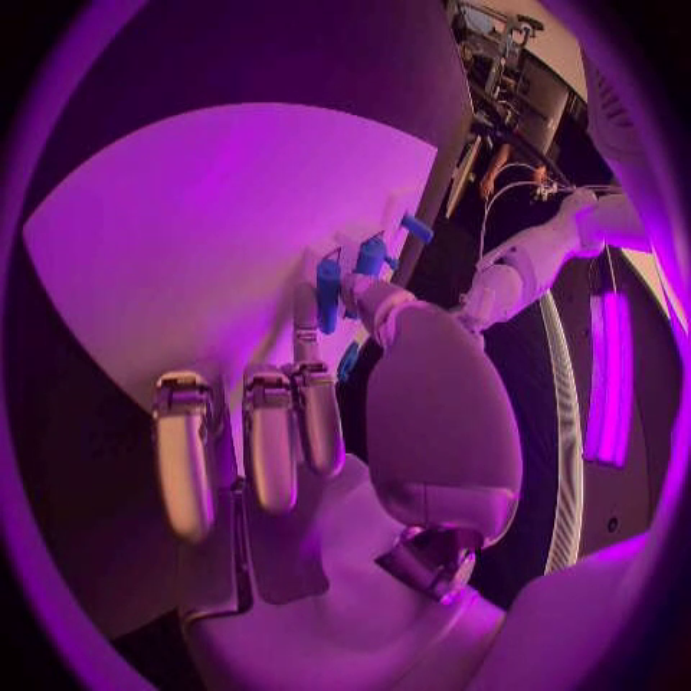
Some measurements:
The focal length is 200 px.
closest to lens, pixel (226, 364) or pixel (385, 187) ... Pixel (226, 364)
estimated depth of pixel (182, 360) ... 0.073 meters
pixel (282, 133) distance to camera ... 0.062 meters
pixel (291, 146) range from camera ... 0.069 meters
